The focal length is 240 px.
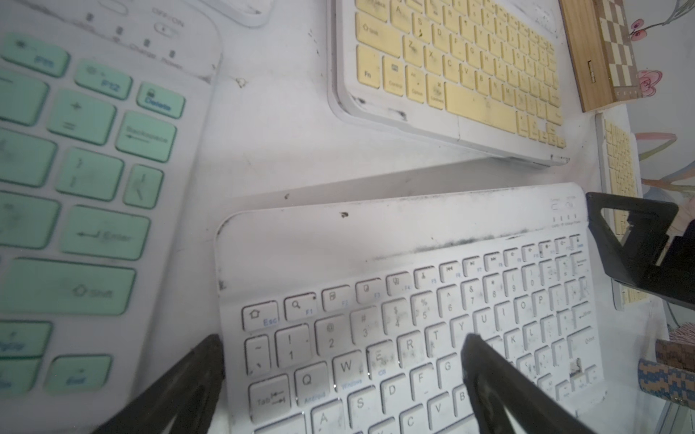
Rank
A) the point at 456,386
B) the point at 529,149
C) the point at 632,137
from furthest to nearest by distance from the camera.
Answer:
the point at 632,137, the point at 529,149, the point at 456,386

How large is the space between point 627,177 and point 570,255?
0.333 m

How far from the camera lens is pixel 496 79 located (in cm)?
18.2

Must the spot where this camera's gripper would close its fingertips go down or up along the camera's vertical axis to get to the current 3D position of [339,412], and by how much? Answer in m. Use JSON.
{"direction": "down", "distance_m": 0.030}

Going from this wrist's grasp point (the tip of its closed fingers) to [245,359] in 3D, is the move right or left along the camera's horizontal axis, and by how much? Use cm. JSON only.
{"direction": "left", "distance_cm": 3.8}

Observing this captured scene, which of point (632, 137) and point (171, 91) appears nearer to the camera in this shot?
point (171, 91)

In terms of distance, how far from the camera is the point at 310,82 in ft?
0.409

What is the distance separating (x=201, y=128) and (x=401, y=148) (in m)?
0.108

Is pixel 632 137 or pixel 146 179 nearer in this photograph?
pixel 146 179

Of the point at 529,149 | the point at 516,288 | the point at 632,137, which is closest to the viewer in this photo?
the point at 516,288

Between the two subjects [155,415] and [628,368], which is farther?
[628,368]

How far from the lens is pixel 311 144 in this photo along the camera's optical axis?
0.122m

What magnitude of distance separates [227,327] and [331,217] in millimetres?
58

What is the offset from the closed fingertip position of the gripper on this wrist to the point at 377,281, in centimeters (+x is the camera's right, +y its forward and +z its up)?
(1.5, 2.2, 1.9)

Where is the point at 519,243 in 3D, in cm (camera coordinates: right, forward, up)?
(10.6, 14.8, -1.8)

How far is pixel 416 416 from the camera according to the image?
4.54 inches

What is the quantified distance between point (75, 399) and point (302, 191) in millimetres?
99

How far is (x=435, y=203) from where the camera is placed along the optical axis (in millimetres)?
130

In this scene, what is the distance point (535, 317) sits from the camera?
0.147 meters

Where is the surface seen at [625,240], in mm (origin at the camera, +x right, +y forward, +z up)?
(217, 187, -21)

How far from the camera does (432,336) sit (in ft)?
0.406

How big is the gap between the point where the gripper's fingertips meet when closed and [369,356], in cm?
2.4

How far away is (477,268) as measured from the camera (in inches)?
5.34

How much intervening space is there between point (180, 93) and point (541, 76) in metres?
0.278

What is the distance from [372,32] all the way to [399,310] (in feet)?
0.433

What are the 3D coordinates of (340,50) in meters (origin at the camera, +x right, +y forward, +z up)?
(-0.002, 0.118, 0.074)

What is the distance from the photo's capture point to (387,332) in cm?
11.6
